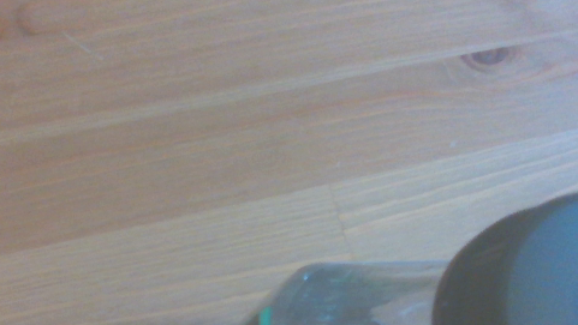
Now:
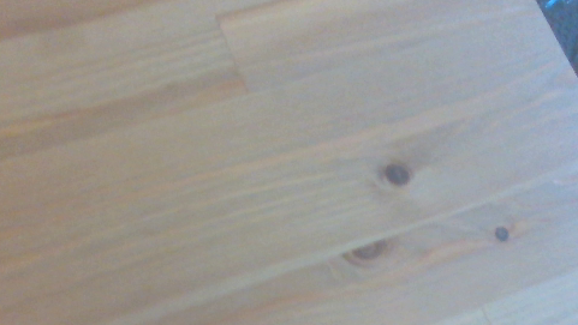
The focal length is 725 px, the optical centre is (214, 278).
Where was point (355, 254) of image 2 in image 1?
[474, 58]
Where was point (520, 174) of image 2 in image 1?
out of view
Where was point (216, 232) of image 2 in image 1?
[329, 19]
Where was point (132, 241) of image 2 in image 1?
[241, 18]
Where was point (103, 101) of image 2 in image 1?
out of view
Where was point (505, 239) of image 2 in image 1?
out of view
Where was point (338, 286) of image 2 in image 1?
[452, 86]
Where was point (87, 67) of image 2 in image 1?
out of view
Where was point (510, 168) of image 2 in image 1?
out of view
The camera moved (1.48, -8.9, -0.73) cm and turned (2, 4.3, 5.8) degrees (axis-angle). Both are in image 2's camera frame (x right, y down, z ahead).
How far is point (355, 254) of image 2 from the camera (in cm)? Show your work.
In image 1: (474, 58)
Lens distortion: small
Corrected for the turn = (474, 58) rotated by (-2, -4.3, -5.8) degrees = (391, 68)
Parallax in y = 68 − 254 = -186 px
Pixels from centre = 68 − 278 = -210 px
Depth = (focal length × move down − pixels from centre × move ahead) ÷ parallax = (725 × (-8.9) − (-210) × (-0.73)) ÷ (-186) = (-6452.5 − 153.3) ÷ (-186) = -6605.8 ÷ (-186) = 35.5 cm
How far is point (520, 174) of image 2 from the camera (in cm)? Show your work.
In image 1: out of view, so can't triangulate
Depth ≈ 38.8 cm
